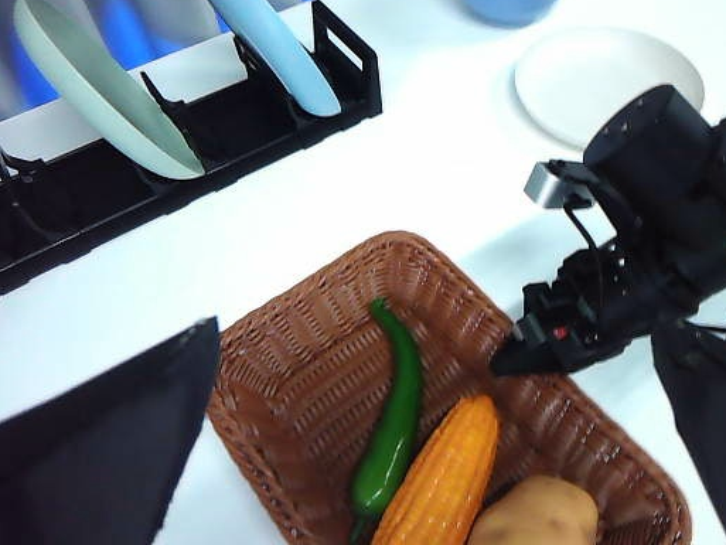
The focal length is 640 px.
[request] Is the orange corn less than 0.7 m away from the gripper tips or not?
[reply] Yes.
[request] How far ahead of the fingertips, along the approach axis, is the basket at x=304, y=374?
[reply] Around 0.301 m forward.
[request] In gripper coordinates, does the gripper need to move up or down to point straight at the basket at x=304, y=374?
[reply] To aim directly at the basket at x=304, y=374, the end effector must shift, in its own frame, down.
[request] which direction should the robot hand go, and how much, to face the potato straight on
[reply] Just 0.062 m to the right and 0.224 m down.
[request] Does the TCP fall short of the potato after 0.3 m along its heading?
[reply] No.
